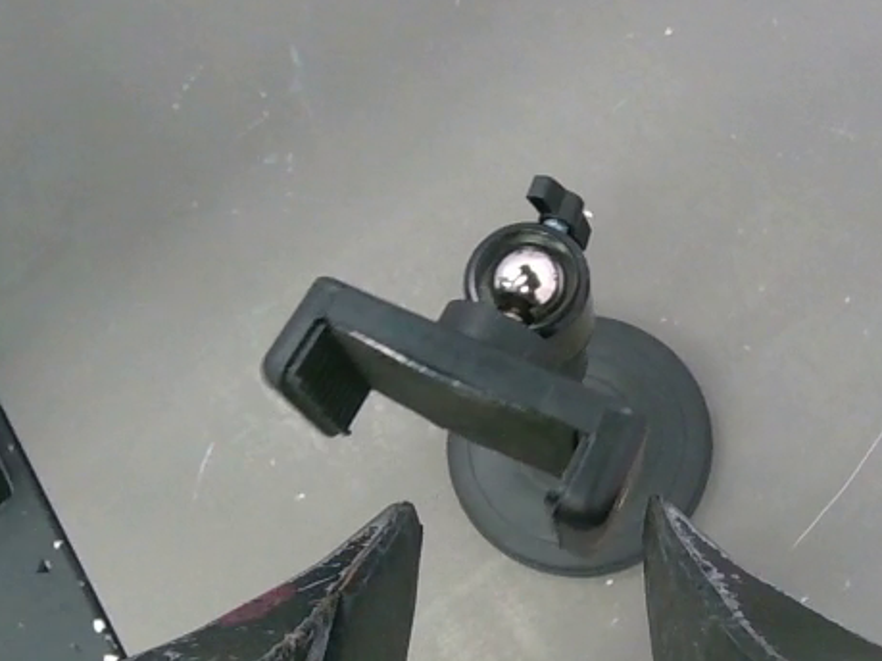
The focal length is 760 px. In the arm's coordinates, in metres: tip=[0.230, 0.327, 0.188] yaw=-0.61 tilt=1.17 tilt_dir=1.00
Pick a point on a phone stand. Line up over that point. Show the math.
Phone stand: at (575, 419)
Where the gripper would land: (581, 584)
Error right in the image ~ 0.010 m
Error up in the image ~ 0.014 m
Image right, in the arm's axes = (cos(yaw), sin(yaw)) = (cos(-0.61), sin(-0.61)) = (0.820, -0.573)
Image up, in the arm's axes = (-sin(yaw), cos(yaw)) = (0.573, 0.820)
Move = error right * image right + error up * image up = 0.010 * (0.820, -0.573) + 0.014 * (0.573, 0.820) = (0.016, 0.006) m
New position = tip + move = (0.230, 0.327) + (0.016, 0.006) = (0.246, 0.333) m
Distance to move = sqrt(0.016**2 + 0.006**2) = 0.017 m
Lined up already (within 0.02 m)? 0.017 < 0.02, so yes
